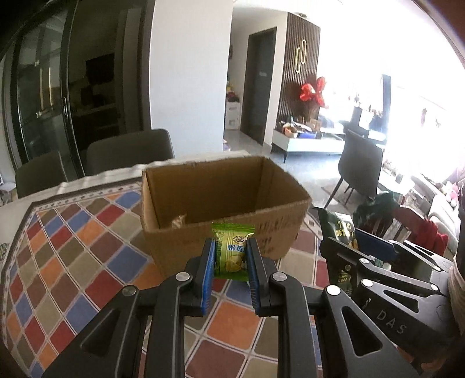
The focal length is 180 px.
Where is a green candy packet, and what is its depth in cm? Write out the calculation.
Pixel: (231, 236)
Edge pixels: (227, 278), (233, 223)
Span in pixels = √((233 − 227)² + (278 − 223)²) = 55 px
Real span ≈ 3.9 cm
Distance from the camera = focal length × real span / span in pixels = 180 × 3.9 / 55 = 12.8 cm
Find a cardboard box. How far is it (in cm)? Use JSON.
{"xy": [247, 190], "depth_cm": 37.7}
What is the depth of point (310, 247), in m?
0.352
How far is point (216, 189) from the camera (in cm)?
34.4
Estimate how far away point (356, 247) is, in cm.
13.8
